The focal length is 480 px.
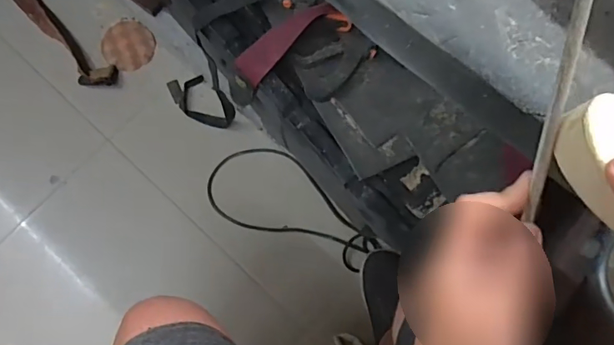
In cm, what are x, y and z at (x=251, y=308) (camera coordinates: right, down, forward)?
(-12.4, 29.5, 103.5)

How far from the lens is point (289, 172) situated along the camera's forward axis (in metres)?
1.062

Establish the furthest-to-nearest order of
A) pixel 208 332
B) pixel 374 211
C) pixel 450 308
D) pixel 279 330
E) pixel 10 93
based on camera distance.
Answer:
pixel 10 93 > pixel 279 330 > pixel 374 211 > pixel 208 332 > pixel 450 308

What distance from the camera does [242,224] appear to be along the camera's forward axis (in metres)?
1.059

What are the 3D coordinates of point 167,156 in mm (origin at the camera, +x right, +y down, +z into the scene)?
(-322, -37, 1070)

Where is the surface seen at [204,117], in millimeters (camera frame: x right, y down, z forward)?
(-240, -128, 1091)

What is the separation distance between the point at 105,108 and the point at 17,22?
1.077 feet

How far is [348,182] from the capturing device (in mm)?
671

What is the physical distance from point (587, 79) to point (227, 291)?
866 mm

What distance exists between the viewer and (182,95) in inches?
43.10

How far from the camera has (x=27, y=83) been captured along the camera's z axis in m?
1.345

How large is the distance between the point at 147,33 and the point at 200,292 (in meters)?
0.618

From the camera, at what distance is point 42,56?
1.094 m

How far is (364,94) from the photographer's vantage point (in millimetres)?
714

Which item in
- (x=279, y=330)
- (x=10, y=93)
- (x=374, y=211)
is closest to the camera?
(x=374, y=211)

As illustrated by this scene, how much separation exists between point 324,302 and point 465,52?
2.580 feet

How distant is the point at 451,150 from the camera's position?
2.317ft

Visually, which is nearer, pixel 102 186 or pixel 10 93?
pixel 102 186

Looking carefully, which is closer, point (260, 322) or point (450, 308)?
point (450, 308)

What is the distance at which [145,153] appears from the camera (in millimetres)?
1068

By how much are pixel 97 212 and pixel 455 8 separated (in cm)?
99.8

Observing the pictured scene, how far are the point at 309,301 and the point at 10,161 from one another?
0.946 metres

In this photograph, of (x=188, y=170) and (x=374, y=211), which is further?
(x=188, y=170)
